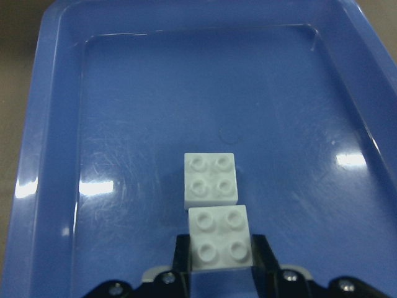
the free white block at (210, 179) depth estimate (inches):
7.0
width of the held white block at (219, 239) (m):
0.031
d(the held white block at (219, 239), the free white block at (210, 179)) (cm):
4.0
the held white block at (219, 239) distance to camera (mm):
151
